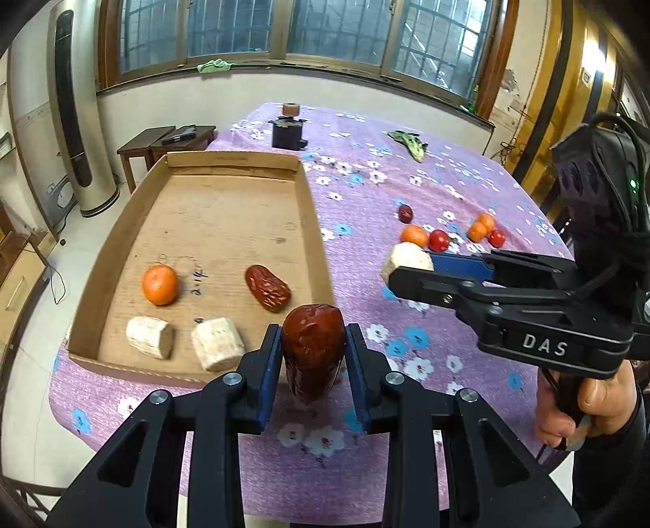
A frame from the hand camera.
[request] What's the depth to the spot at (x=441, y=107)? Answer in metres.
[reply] 1.122
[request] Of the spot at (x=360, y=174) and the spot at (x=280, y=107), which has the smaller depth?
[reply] spot at (x=360, y=174)
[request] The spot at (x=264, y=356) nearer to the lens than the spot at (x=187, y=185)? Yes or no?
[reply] Yes
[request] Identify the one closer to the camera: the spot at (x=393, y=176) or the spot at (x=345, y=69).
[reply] spot at (x=393, y=176)
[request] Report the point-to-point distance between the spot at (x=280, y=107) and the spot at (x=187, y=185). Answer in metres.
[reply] 0.519
